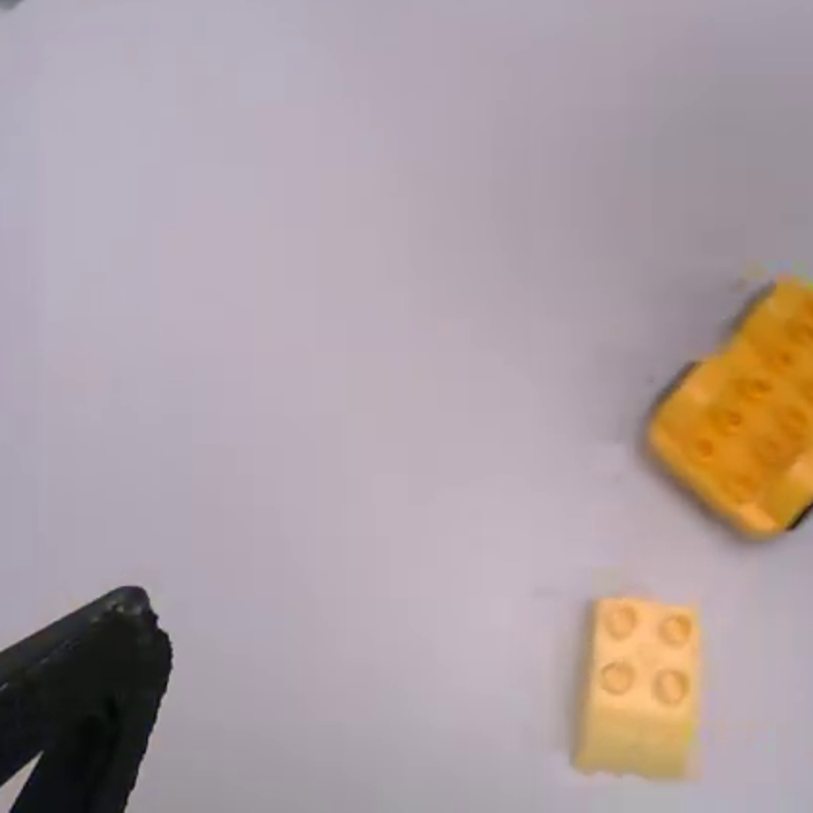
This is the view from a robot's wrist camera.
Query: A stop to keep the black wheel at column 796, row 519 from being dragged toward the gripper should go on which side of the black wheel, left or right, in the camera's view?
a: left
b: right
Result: a
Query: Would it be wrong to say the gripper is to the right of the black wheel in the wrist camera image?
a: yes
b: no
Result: a
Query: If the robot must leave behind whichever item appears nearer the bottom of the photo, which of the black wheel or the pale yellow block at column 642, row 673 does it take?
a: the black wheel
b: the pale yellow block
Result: a
